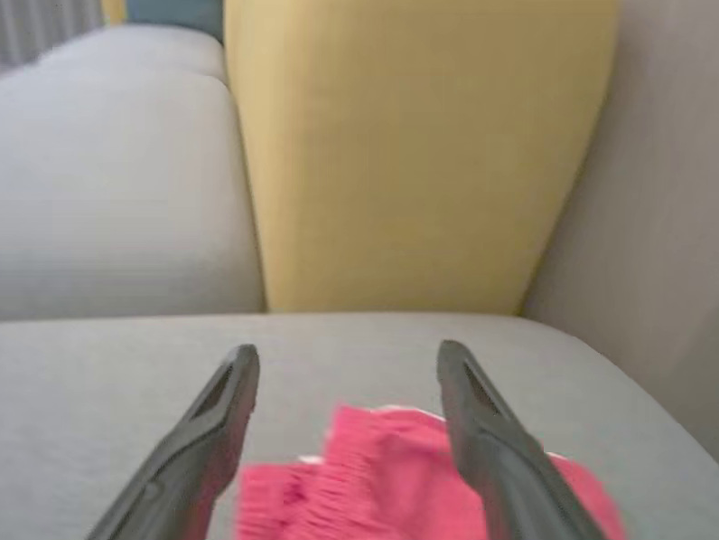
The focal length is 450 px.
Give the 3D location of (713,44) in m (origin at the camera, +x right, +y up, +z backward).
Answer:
(0.263, 0.167, -0.350)

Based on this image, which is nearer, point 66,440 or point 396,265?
point 66,440

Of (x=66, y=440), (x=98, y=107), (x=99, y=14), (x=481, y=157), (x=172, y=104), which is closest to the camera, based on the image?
(x=66, y=440)

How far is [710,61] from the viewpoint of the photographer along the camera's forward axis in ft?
1.153

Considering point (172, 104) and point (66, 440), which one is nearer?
point (66, 440)

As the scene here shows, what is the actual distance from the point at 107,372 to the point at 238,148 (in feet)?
2.106

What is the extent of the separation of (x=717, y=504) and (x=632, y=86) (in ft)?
1.142

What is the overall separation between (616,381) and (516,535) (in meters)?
0.333

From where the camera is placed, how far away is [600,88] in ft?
1.361

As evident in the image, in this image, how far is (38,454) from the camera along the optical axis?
204mm

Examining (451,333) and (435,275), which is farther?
(435,275)

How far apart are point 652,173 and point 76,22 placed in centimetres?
354.0

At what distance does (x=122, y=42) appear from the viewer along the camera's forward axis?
161.6 centimetres

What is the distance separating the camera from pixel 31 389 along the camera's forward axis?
0.798ft

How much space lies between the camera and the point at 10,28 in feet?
9.122

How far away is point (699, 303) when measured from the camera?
351 millimetres

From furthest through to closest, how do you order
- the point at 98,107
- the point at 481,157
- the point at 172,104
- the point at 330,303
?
the point at 172,104, the point at 98,107, the point at 330,303, the point at 481,157

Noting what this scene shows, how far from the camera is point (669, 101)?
38.4cm

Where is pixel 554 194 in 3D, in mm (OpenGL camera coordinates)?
(191, 73, -456)

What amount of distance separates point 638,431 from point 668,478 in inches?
1.53

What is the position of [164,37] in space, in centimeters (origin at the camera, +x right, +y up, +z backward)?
(-79.3, 94.1, -187.6)

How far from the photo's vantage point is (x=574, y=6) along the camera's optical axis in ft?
1.247

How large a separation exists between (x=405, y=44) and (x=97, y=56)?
1.343 meters
